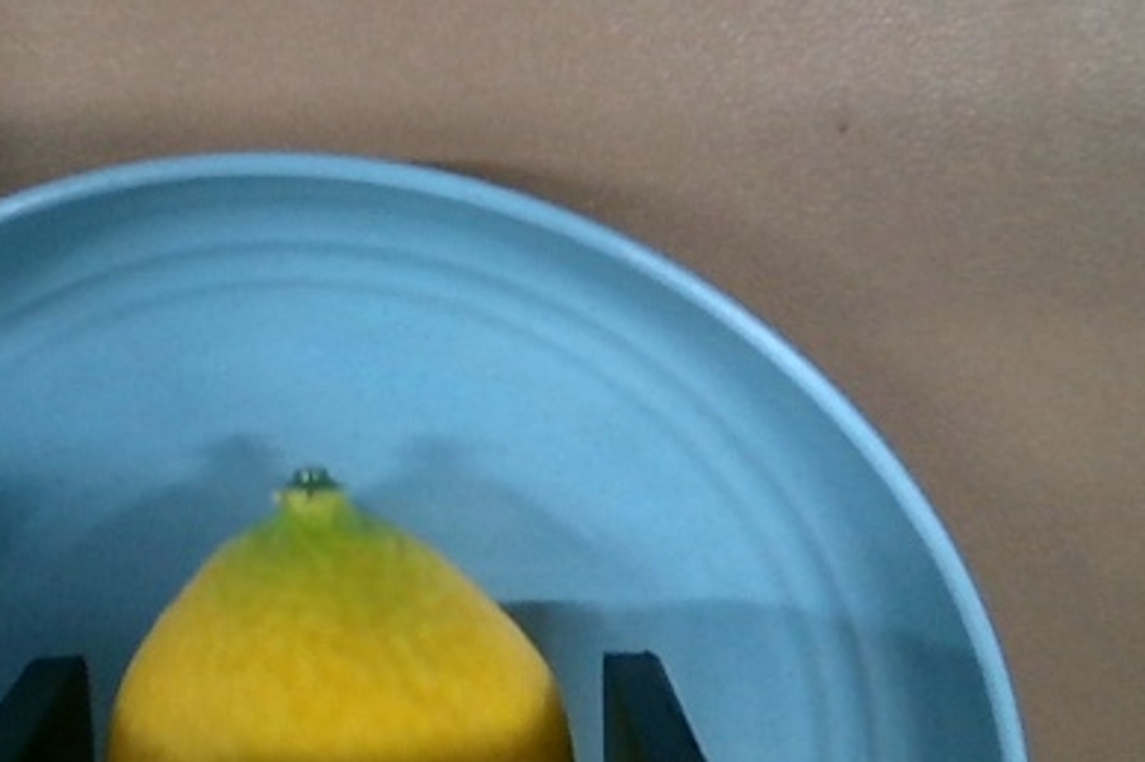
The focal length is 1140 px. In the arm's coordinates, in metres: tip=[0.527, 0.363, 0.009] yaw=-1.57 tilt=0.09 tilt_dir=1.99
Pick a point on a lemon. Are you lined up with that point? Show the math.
Lemon: at (345, 742)
Where the gripper would land: (346, 689)
Gap right in the picture ≈ 0.007 m
Gap up in the picture ≈ 0.017 m, after correcting for the viewing angle (in raw pixels, the point is below the landing spot)
Picture right, in the arm's axes = (cos(yaw), sin(yaw)) = (cos(-1.57), sin(-1.57)) = (0.001, -1.000)
Picture up, in the arm's axes = (-sin(yaw), cos(yaw)) = (1.000, 0.001)
Move = gap right * picture right + gap up * picture up = 0.007 * (0.001, -1.000) + 0.017 * (1.000, 0.001) = (0.017, -0.007) m
Goal = tip + move = (0.527, 0.363) + (0.017, -0.007) = (0.544, 0.356) m
Length of the move = sqrt(0.017^2 + (-0.007)^2) = 0.018 m
Lined up (within 0.02 m)? 0.018 < 0.02, so yes
